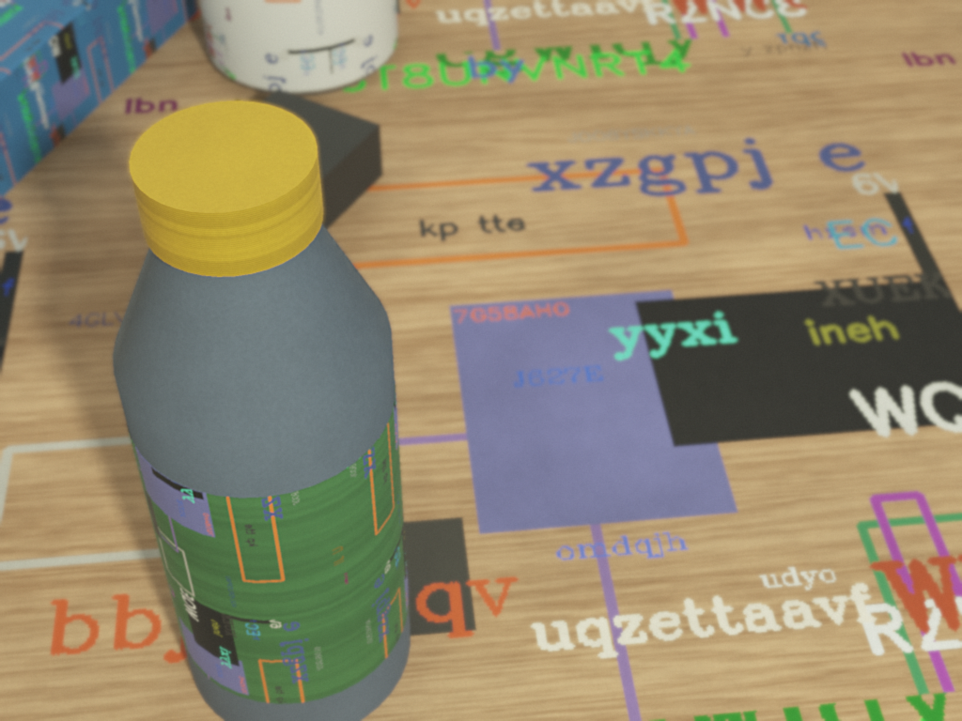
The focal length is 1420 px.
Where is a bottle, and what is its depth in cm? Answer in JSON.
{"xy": [264, 421], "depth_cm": 23.8}
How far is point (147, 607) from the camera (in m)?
0.332
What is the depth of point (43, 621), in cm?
32.9
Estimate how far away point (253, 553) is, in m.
0.260
